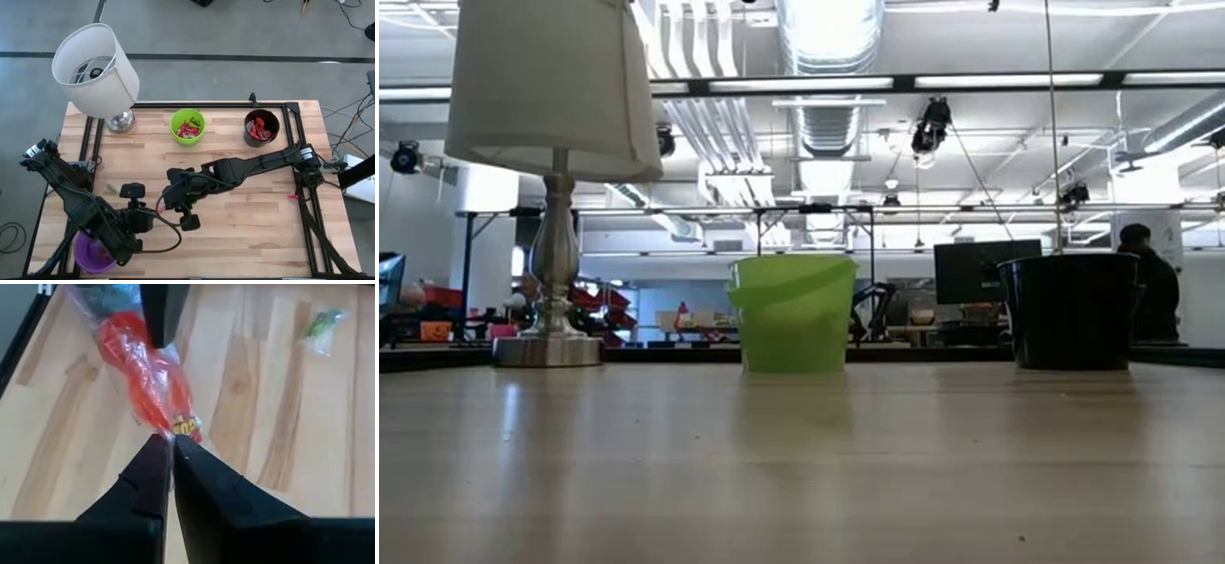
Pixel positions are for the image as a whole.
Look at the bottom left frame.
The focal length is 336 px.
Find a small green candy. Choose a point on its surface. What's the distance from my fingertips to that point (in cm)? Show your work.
Where the fingertips would meet: pixel (176, 454), depth ~ 10.9 cm
Small green candy: pixel (321, 322), depth ~ 38.3 cm
Forward = object depth - fingertip depth = 38.3 - 10.9 = 27.4 cm
Right of the fingertips ~ 19.3 cm
Down from the fingertips ~ -10.5 cm
Total distance = sqrt(forward**2 + right**2 + down**2) = sqrt(27.4**2 + 19.3**2 + (-10.5)**2) = 35.1 cm
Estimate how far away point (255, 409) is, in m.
0.352
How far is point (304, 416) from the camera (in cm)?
34.6
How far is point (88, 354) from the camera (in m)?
0.390
